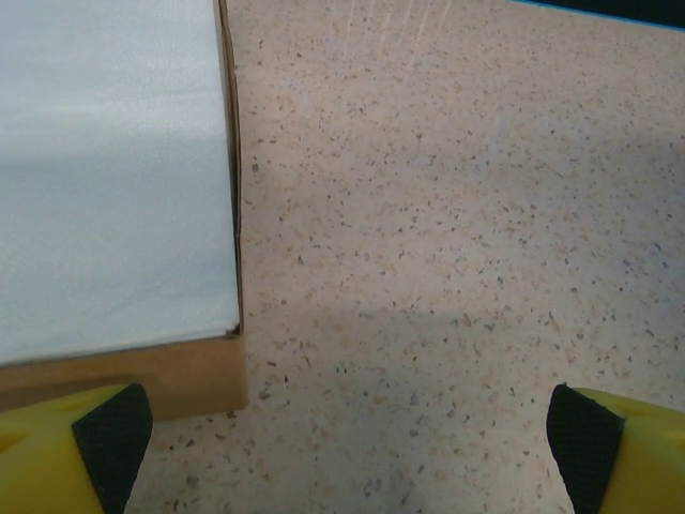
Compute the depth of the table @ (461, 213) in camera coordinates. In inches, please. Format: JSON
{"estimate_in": 8.2}
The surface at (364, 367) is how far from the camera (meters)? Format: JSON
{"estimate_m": 0.155}
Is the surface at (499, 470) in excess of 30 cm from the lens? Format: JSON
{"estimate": false}
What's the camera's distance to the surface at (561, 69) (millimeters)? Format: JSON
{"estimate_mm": 310}
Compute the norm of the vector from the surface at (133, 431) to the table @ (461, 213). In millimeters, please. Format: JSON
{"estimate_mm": 169}
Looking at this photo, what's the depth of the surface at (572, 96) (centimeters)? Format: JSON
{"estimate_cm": 28.9}
